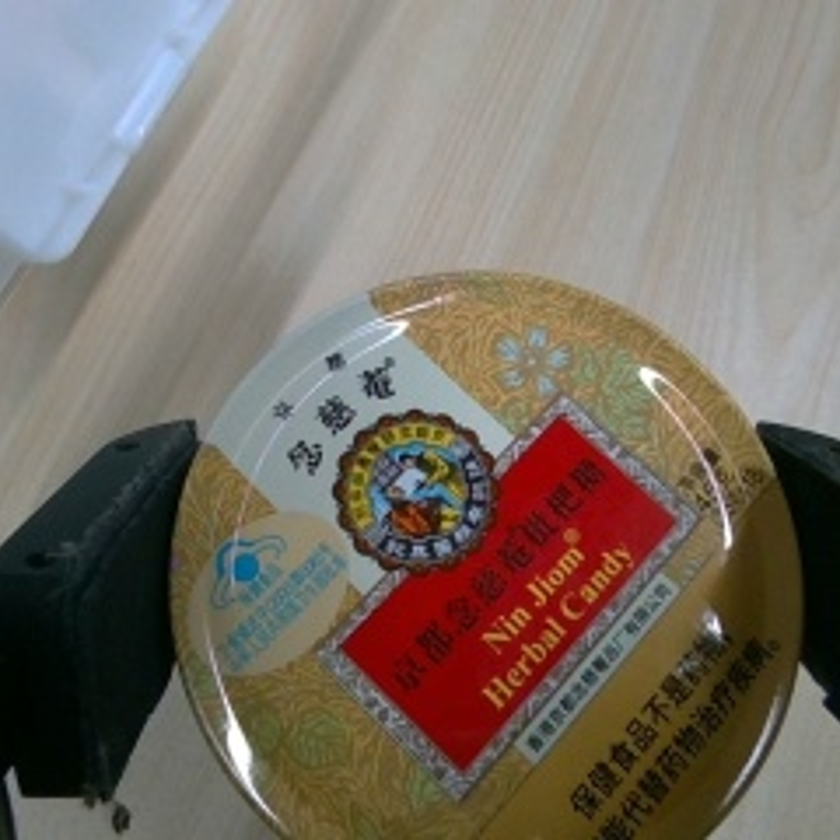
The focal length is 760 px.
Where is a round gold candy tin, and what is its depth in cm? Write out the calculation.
Location: (488, 505)
Edge pixels: (176, 554), (796, 554)
Size in pixels = 796 - 176 = 620 px
True size ~ 6.6 cm
Depth = focal length * true size / size in pixels = 760 * 6.6 / 620 = 8.1 cm
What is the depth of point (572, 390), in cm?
8.3
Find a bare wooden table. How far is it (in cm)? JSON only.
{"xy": [782, 194], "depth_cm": 19.9}
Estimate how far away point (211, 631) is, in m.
0.078
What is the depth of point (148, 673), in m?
0.079
